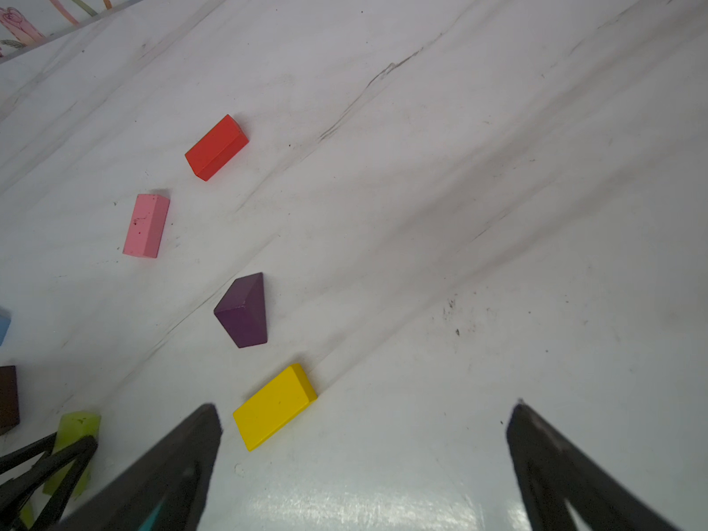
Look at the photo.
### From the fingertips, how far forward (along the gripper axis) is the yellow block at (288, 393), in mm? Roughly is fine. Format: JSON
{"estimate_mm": 93}

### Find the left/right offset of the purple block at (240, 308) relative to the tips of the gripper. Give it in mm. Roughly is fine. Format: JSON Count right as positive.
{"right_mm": -93}

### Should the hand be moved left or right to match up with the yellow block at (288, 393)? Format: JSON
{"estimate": "left"}

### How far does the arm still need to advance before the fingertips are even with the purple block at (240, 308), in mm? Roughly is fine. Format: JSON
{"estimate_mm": 129}

